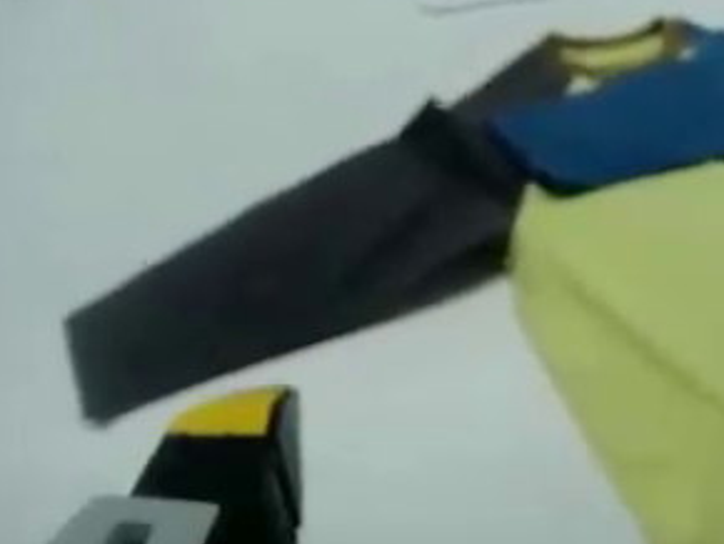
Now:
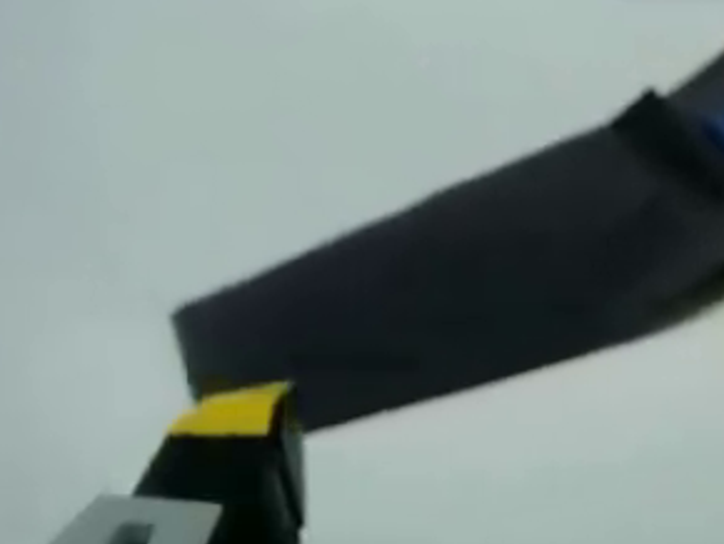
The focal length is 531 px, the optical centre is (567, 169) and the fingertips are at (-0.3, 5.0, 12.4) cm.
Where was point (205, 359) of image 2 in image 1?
[88, 363]
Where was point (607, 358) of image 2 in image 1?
[364, 341]
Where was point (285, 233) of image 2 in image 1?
[148, 246]
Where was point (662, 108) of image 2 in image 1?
[445, 115]
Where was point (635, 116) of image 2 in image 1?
[421, 125]
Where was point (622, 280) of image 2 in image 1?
[379, 275]
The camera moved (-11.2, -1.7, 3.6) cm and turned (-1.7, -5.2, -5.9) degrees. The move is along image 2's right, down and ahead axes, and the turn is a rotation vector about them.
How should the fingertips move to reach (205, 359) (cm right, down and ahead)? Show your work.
Match in image 1: (88, 363)
Lens distortion: too large to triangulate
Estimated depth: about 21.0 cm
Right of the camera: about -18.3 cm
Down from the camera: about 9.7 cm
From the fingertips = (right, down, depth) - fingertips = (-18.3, 9.7, 21.0) - (-0.3, 5.0, 12.4) = (-18.0, 4.7, 8.6) cm
Between the fingers? no
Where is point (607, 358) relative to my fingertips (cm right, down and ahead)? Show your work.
Match in image 1: (364, 341)
Lens distortion: too large to triangulate
Estimated depth: about 24.3 cm
Right of the camera: about 2.0 cm
Down from the camera: about 9.1 cm
From the fingertips = (right, down, depth) - fingertips = (2.0, 9.1, 24.3) - (-0.3, 5.0, 12.4) = (2.3, 4.1, 11.9) cm
Between the fingers? no
